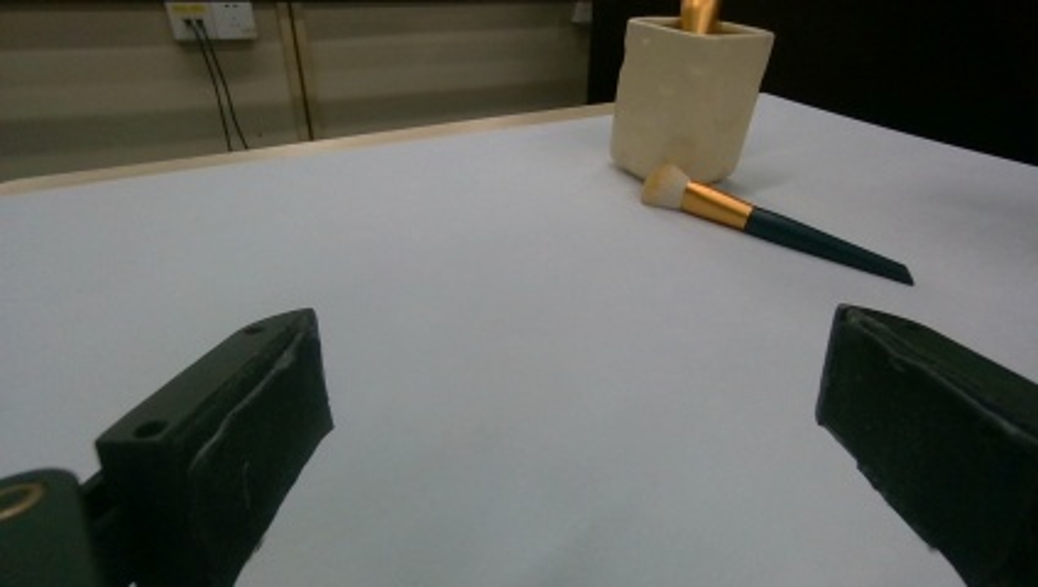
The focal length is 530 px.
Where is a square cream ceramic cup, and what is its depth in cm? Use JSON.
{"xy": [689, 74], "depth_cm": 34.8}
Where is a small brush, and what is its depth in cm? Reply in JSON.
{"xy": [672, 191], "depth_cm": 36.6}
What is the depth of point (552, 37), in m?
1.735
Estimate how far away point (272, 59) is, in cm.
133.3
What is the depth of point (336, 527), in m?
0.165
